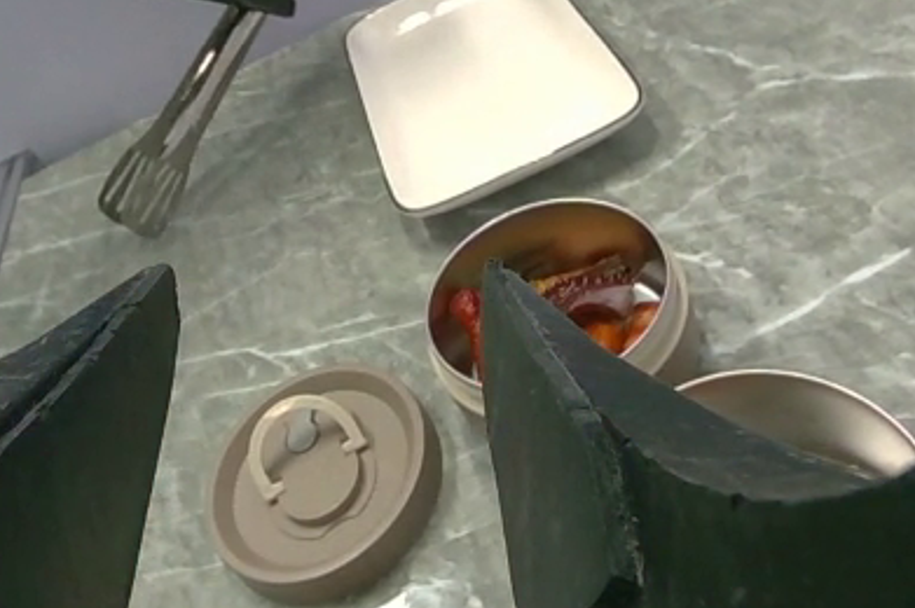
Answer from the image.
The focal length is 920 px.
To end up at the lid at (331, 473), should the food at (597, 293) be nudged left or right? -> left
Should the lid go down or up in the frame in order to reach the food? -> up
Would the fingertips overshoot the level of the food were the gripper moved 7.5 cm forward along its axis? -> no
